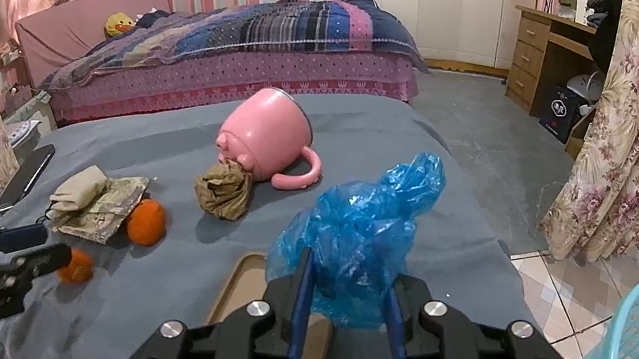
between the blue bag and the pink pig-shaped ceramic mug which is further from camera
the pink pig-shaped ceramic mug
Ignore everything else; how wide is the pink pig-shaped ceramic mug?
9.8 centimeters
